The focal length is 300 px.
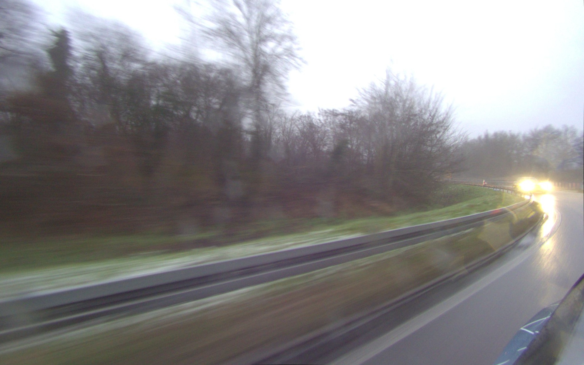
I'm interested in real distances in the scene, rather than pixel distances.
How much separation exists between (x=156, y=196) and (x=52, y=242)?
312 cm

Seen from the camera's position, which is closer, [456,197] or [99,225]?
[99,225]

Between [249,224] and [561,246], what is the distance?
9017mm

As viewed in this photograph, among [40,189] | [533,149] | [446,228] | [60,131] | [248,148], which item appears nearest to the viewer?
[446,228]

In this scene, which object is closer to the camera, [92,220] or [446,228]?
[446,228]

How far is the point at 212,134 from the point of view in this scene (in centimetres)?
1579

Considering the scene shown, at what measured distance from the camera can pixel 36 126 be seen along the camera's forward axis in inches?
406

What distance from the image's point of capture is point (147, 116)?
1672 centimetres

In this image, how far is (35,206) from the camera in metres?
7.90

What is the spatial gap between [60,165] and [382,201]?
15406 mm

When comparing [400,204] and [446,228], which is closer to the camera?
[446,228]

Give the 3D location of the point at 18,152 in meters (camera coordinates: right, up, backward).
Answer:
(-8.04, 0.76, -9.01)

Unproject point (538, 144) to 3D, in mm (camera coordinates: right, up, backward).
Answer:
(64002, 8531, -77130)

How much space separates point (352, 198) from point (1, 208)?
521 inches

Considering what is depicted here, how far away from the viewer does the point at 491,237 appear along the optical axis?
7.38 metres

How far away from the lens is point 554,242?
7.43m

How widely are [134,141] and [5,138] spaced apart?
5774 mm

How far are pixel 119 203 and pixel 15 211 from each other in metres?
2.42

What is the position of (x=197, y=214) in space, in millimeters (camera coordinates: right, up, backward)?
(-3201, -1202, -10637)

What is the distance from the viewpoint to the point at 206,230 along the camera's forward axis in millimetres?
10359

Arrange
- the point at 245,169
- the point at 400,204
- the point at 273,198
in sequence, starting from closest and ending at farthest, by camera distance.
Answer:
the point at 245,169 → the point at 273,198 → the point at 400,204

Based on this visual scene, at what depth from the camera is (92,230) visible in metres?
8.61

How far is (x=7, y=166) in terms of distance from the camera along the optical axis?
8.60m
